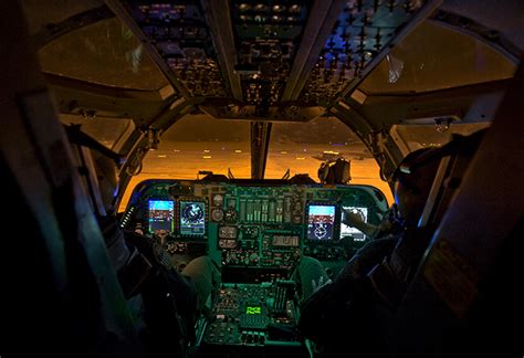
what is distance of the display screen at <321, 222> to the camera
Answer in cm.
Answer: 296.3 cm
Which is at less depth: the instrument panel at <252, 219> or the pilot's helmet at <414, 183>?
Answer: the pilot's helmet
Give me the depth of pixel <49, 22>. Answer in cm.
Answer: 168.8 cm
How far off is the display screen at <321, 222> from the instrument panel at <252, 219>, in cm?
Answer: 45.8 cm
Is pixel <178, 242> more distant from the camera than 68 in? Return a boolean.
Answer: true
